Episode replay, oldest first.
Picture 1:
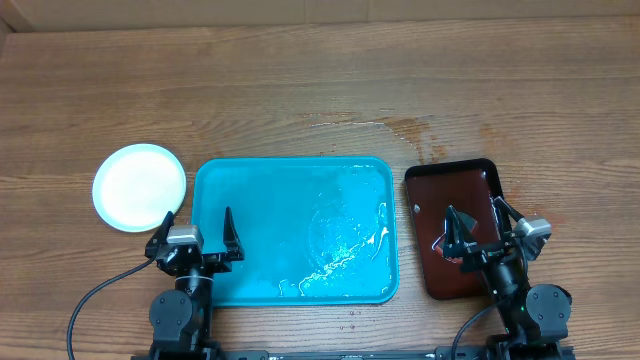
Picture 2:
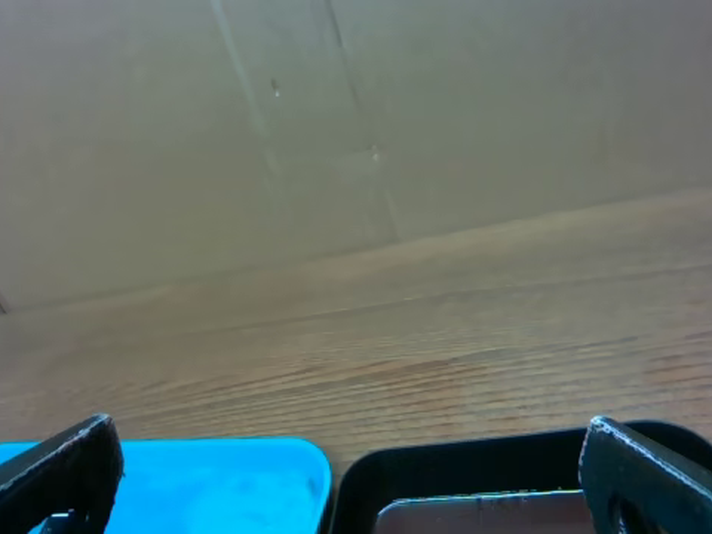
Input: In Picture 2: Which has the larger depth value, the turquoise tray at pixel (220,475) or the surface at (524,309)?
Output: the surface at (524,309)
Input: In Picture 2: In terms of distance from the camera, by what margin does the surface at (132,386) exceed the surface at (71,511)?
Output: roughly 17.7 in
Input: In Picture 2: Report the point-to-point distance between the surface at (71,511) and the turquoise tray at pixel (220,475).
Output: roughly 12.2 in
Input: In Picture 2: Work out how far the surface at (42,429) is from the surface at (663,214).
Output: roughly 27.5 in
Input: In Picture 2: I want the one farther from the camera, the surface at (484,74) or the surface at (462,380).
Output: the surface at (484,74)
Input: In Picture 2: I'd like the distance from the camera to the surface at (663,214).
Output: roughly 20.0 in
